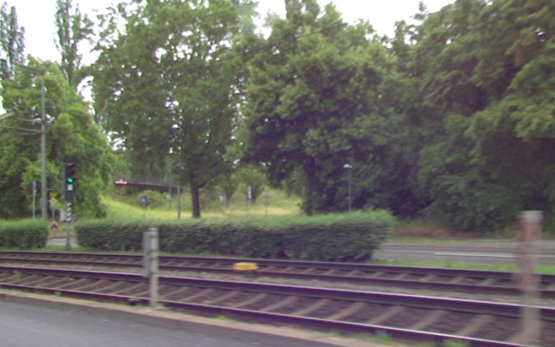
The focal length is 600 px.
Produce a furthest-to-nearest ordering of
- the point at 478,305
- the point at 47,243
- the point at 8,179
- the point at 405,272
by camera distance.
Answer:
the point at 8,179 → the point at 47,243 → the point at 405,272 → the point at 478,305

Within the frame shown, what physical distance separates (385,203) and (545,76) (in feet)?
57.6

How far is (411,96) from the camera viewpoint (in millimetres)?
30192

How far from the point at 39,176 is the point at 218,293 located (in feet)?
148

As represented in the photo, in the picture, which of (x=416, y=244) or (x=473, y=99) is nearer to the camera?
(x=416, y=244)

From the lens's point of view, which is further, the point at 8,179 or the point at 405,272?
the point at 8,179

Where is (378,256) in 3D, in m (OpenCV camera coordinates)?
(2.58, 2.06, 15.15)

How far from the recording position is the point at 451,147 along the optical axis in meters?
27.4

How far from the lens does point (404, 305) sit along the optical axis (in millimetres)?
8293

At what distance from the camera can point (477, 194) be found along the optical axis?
84.3ft

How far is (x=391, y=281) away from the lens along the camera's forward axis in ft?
37.9

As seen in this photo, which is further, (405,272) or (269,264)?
(269,264)

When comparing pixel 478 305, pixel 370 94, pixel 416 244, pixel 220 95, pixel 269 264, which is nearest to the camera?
pixel 478 305

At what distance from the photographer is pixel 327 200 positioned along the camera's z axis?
156ft

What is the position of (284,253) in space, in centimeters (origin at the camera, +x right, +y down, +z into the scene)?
(24, 231, 1760)

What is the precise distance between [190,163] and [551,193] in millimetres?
20208

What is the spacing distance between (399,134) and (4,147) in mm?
39607

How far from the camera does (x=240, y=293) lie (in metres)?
10.4

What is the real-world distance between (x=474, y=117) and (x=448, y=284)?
17607 millimetres

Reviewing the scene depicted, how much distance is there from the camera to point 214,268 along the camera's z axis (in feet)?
53.7

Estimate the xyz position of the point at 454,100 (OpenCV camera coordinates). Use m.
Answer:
(8.98, -3.60, 30.36)

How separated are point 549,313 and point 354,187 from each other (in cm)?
3678

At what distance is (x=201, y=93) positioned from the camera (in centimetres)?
3270
